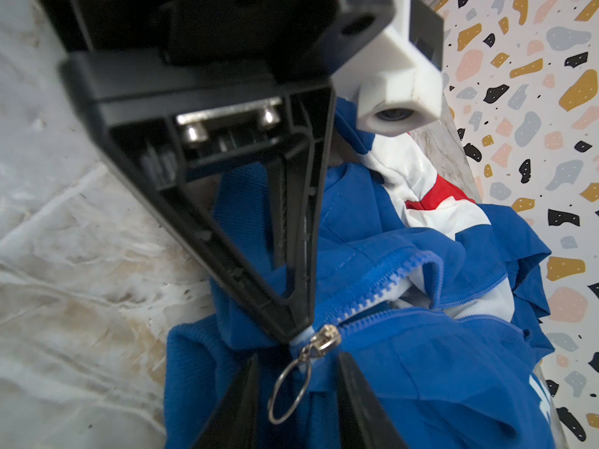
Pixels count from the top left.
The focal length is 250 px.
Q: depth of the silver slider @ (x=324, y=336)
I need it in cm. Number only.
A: 9.4
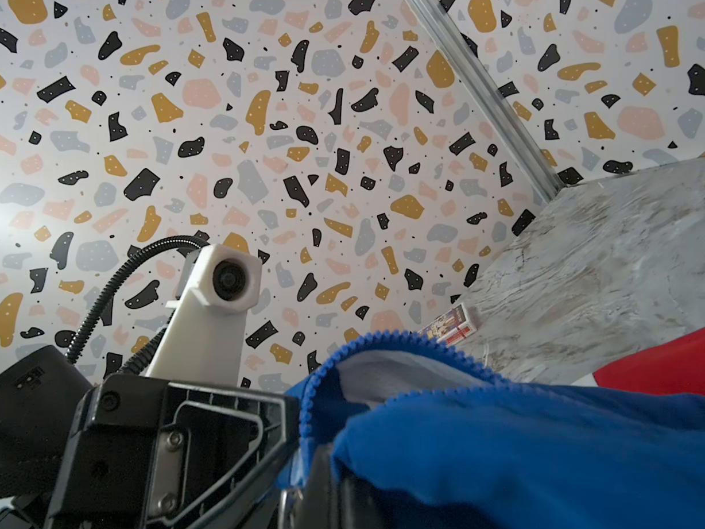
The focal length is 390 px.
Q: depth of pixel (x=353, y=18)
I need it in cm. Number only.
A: 69.6
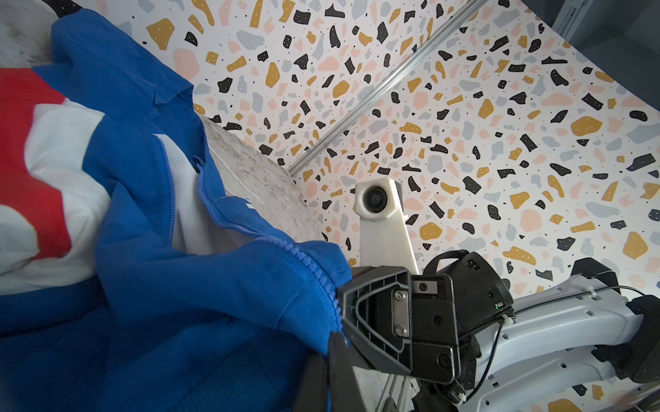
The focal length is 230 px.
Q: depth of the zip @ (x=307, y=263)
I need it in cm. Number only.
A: 9.9
